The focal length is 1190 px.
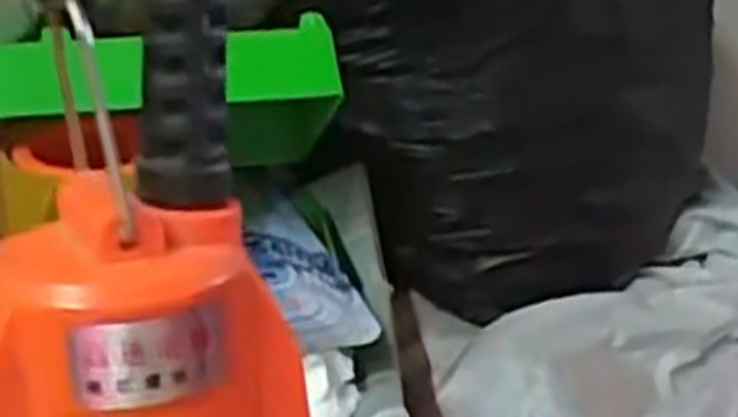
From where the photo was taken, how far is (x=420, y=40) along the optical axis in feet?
2.011

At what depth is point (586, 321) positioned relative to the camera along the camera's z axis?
654 mm

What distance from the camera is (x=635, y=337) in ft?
2.163

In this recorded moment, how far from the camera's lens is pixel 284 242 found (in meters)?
0.572

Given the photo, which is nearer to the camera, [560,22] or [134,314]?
[134,314]

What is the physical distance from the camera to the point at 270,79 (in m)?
0.507

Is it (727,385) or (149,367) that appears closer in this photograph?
(149,367)

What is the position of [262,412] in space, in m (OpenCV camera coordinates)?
(-0.014, 0.027, 0.157)

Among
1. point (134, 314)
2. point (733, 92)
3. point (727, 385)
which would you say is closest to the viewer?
point (134, 314)

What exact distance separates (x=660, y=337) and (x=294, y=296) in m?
0.247

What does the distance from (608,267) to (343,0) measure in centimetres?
23.6

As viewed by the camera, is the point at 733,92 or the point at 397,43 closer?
the point at 397,43

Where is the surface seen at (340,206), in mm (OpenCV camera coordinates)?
(-16, -1, 663)

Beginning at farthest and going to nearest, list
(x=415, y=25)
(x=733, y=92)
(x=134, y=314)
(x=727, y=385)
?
(x=733, y=92) > (x=727, y=385) > (x=415, y=25) > (x=134, y=314)

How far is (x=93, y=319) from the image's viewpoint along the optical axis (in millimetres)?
140

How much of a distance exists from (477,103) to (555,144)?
56 millimetres

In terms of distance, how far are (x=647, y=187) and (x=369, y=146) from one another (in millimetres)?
177

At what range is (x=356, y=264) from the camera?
64.0cm

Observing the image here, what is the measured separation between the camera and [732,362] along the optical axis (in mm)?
675

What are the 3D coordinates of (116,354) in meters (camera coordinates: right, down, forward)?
(-0.030, 0.017, 0.141)

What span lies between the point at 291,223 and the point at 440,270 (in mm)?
110

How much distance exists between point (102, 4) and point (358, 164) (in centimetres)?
15.4

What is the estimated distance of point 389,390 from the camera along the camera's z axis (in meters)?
0.532
